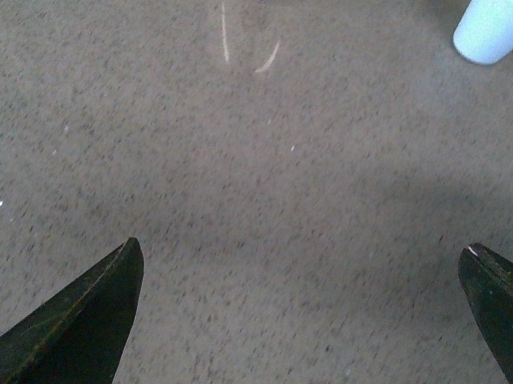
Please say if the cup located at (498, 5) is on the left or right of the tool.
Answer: From the hand's current position, the cup located at (498, 5) is to the right.
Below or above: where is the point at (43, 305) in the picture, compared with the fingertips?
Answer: The point at (43, 305) appears below the fingertips in the picture.
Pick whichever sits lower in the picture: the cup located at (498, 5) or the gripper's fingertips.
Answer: In the picture, the gripper's fingertips appear lower than the cup located at (498, 5).
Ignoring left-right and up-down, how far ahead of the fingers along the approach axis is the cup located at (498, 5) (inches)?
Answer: The cup located at (498, 5) lies ahead of the gripper tips, along the gripper axis, by 12.6 in.
